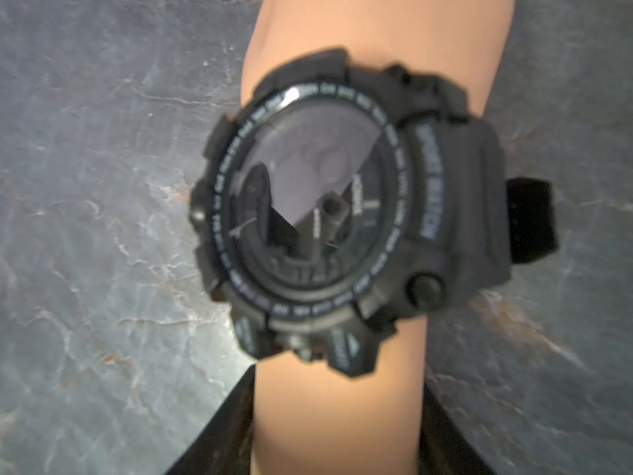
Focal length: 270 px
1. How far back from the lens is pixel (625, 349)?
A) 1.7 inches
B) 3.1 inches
B
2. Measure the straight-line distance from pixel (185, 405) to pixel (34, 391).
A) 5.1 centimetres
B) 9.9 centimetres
B
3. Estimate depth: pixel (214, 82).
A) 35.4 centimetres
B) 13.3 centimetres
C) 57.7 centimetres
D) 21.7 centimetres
B
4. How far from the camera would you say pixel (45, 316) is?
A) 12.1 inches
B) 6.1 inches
B
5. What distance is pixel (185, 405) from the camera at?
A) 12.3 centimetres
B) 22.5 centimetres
A
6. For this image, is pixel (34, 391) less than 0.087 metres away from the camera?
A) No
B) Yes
A
